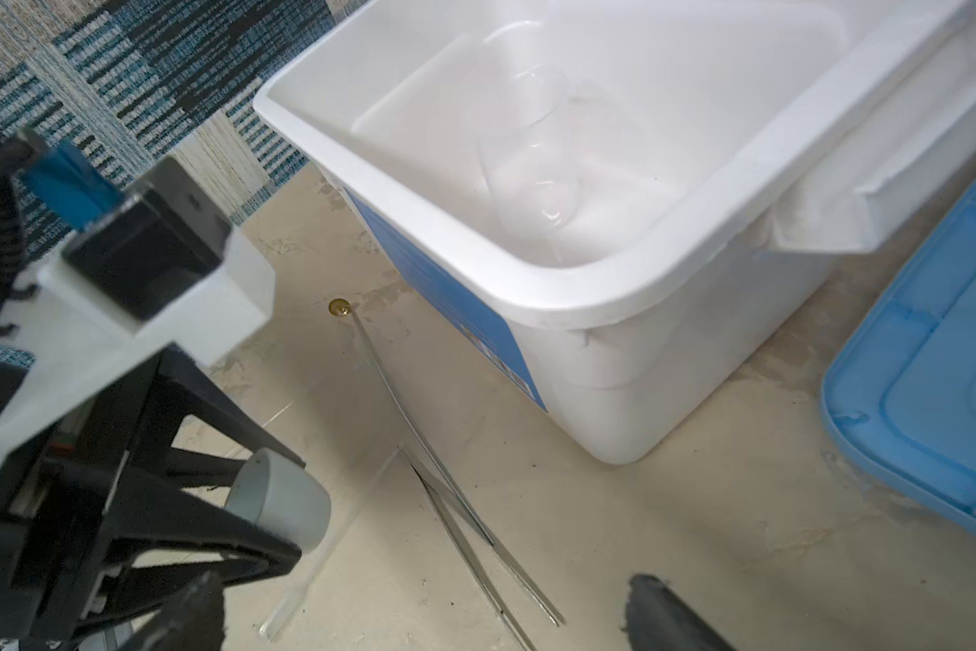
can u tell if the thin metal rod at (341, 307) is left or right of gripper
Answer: I'd say left.
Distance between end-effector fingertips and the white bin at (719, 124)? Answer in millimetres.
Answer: It's 323mm.
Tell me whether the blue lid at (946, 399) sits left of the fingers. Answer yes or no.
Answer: no
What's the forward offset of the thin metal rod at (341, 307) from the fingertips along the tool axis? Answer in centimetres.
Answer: 33.2cm along the approach axis.
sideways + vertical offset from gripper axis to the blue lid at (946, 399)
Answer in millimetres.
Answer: You'd move 243mm to the right and 25mm down.
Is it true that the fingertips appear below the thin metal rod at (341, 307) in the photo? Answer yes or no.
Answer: Yes.
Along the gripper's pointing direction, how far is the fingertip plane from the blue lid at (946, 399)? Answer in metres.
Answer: Around 0.112m to go.
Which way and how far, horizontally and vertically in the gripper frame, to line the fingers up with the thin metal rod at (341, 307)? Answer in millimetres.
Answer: Go 74mm to the left and 69mm down.
